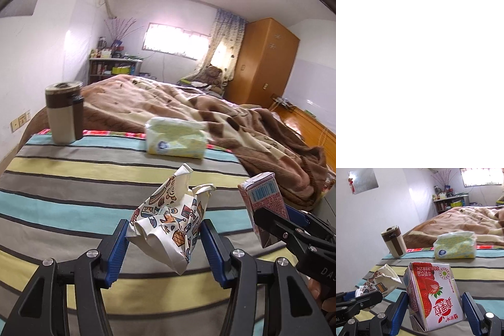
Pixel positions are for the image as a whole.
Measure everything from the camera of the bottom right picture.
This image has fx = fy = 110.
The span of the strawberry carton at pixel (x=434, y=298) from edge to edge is 5.4 cm.
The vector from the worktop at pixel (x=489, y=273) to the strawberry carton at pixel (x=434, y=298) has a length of 20.2 cm.
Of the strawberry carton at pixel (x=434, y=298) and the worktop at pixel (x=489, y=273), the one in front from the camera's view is the strawberry carton.
